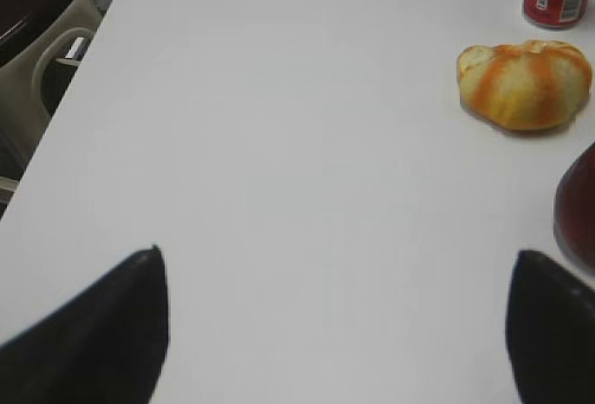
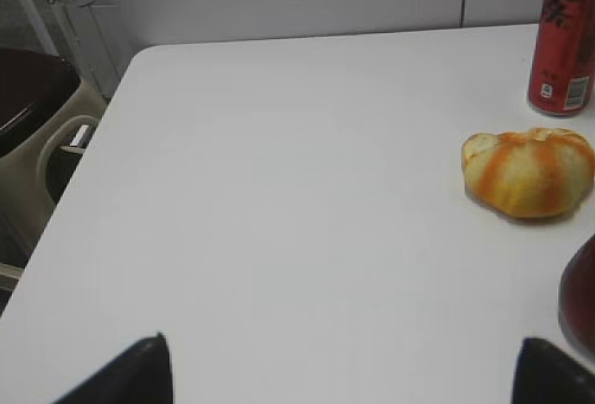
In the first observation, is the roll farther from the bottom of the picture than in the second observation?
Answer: yes
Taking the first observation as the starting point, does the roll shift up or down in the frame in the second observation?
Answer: down
